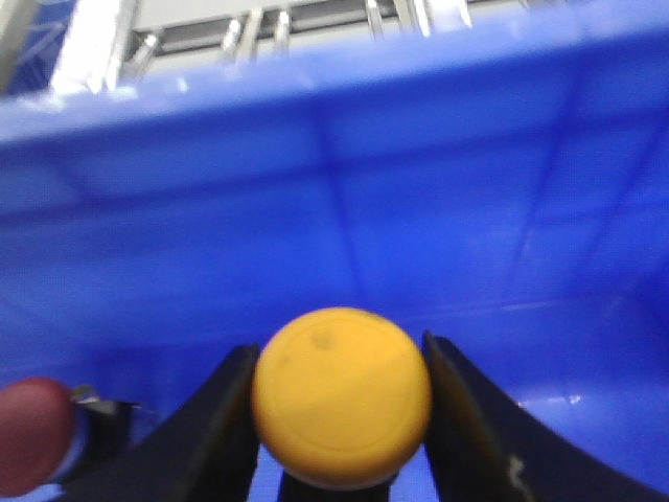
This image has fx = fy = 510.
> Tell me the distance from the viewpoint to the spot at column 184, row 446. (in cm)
Approximately 7.5cm.
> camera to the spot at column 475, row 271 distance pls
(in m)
Depth: 0.216m.
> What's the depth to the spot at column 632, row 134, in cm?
I'd say 15.2cm.
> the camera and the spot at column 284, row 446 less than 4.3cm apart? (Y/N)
N
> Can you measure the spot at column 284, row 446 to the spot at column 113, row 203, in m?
Roughly 0.098m.
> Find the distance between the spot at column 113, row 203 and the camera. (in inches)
Around 6.2in.
